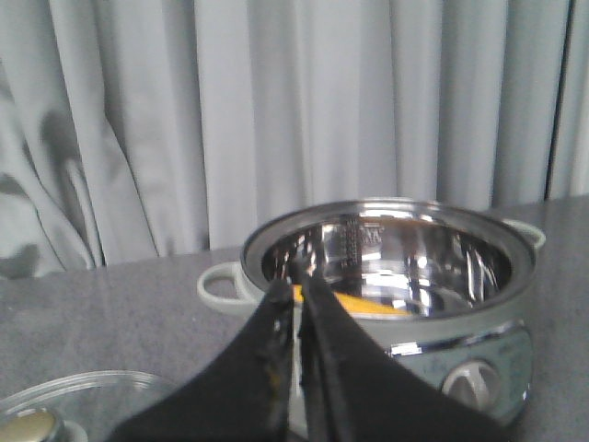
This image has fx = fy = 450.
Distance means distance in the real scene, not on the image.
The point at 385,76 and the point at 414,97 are 2.8 inches apart.
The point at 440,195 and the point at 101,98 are 23.1 inches apart.
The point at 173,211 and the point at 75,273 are 6.7 inches apart.
